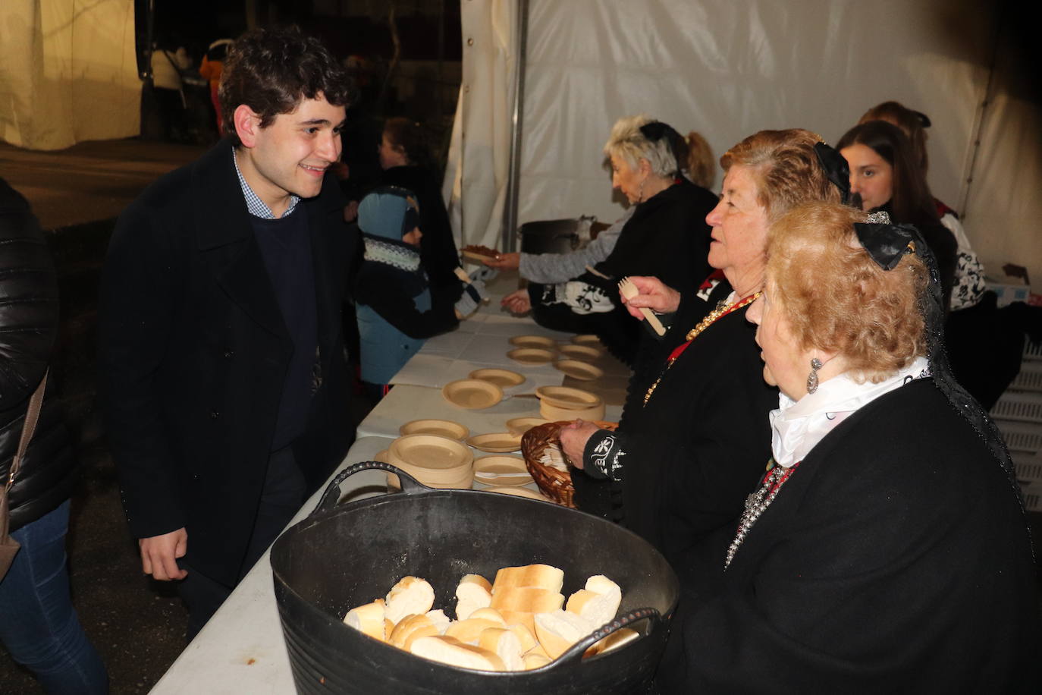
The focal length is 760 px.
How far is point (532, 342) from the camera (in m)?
3.234
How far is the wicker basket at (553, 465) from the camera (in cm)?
172.4
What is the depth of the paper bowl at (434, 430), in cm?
219.3
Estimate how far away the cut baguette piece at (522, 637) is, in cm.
99.6
